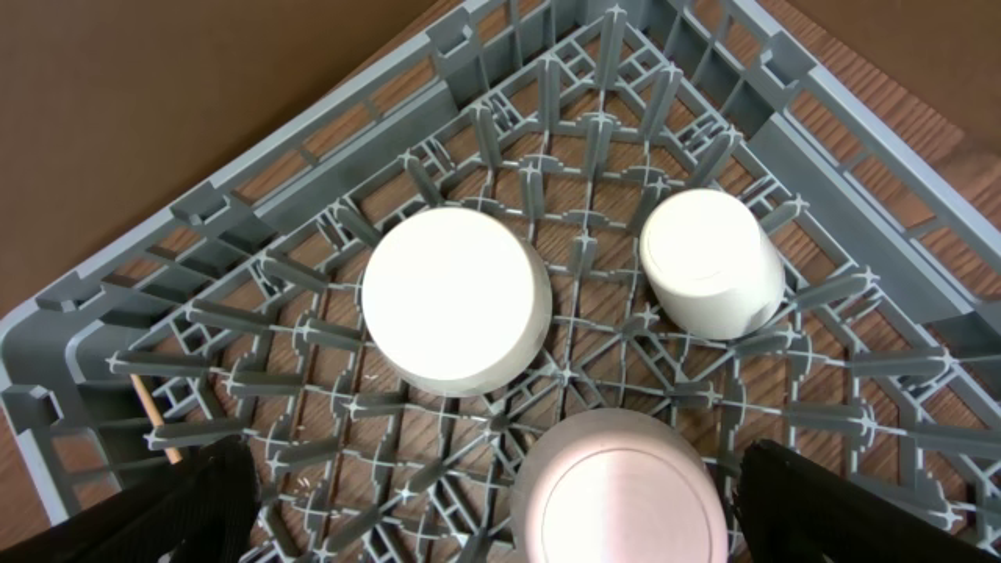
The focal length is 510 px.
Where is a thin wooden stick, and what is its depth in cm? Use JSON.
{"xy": [150, 408], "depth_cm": 36.4}
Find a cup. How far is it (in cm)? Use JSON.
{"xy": [710, 260], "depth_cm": 24.9}
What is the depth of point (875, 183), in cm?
32.3
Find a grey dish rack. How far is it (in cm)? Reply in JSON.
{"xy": [449, 147], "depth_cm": 39.8}
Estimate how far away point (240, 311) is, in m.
0.36
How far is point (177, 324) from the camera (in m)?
0.38
